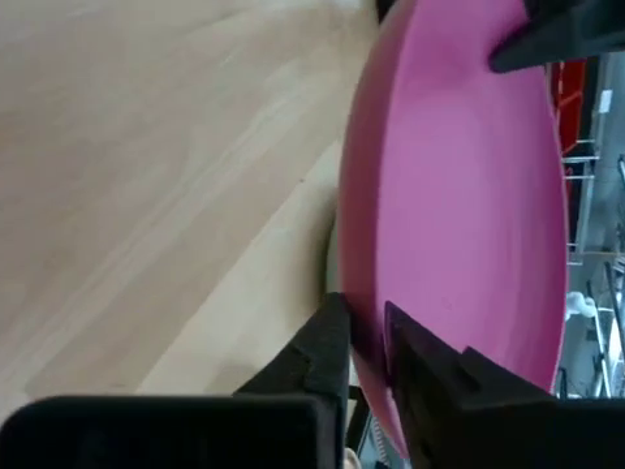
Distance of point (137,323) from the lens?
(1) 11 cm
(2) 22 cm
(2)

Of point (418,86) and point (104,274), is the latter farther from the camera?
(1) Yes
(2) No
(1)

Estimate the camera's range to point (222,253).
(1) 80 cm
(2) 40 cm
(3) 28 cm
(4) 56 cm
(3)

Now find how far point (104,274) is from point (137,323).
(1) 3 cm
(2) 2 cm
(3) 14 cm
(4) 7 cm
(1)

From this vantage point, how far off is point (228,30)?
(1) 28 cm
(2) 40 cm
(1)

